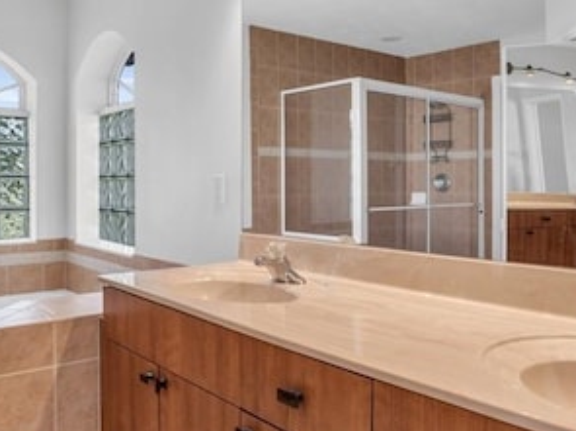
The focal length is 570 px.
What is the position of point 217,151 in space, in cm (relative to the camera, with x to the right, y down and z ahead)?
(-30, -28, 239)

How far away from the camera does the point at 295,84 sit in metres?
2.05

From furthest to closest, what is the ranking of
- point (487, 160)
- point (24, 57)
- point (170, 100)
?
1. point (24, 57)
2. point (170, 100)
3. point (487, 160)

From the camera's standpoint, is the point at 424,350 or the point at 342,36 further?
the point at 342,36

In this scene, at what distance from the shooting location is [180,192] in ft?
8.64

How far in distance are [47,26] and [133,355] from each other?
283 centimetres

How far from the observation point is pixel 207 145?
2.45 meters

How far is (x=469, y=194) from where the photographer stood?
5.07 ft

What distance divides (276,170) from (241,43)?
520 millimetres

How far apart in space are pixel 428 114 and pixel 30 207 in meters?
2.99

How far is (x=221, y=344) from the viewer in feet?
4.24

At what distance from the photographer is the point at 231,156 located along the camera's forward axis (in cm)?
232

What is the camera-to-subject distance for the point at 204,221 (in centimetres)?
248

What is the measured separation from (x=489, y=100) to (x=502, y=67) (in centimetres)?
9

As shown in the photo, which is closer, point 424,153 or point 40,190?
point 424,153

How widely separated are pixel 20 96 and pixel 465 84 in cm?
320

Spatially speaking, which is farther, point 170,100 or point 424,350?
point 170,100

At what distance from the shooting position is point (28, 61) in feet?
11.7

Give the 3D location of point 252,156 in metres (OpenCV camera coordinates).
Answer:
(-0.14, -0.23, 2.21)

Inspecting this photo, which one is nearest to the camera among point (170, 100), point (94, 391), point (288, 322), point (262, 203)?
point (288, 322)

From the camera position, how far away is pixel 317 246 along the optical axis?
1.95 metres

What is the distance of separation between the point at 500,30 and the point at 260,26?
96 centimetres

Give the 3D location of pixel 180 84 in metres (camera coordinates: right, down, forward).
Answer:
(-0.50, -0.61, 2.59)
